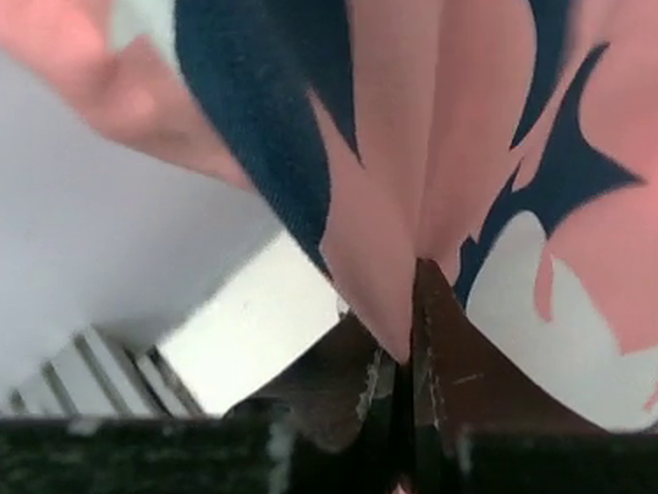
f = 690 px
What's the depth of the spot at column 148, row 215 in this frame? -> Approximately 50.2 cm.
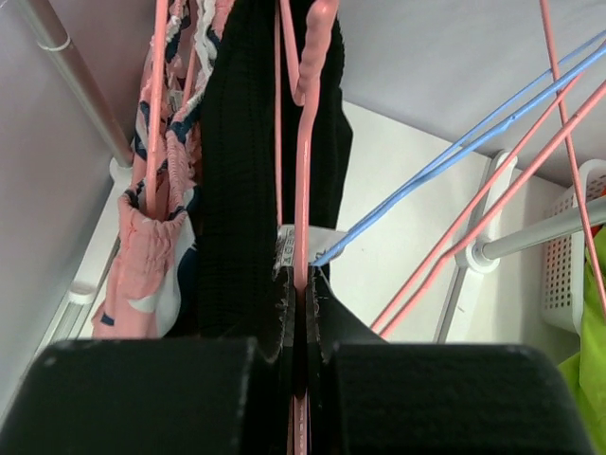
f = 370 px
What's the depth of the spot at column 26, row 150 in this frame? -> Approximately 33.1 cm.
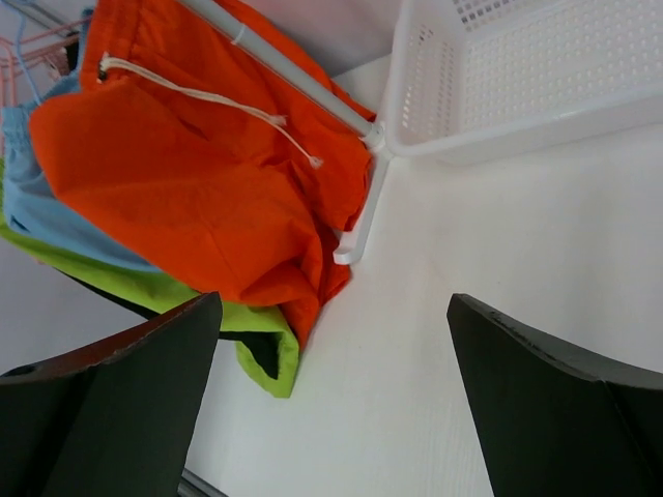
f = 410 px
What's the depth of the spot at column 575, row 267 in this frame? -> Approximately 38.1 cm.
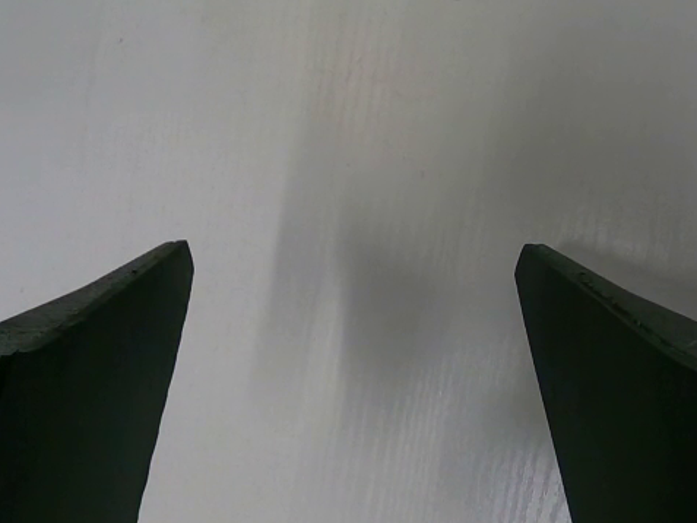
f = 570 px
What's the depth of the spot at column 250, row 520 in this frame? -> Approximately 22.5 cm.
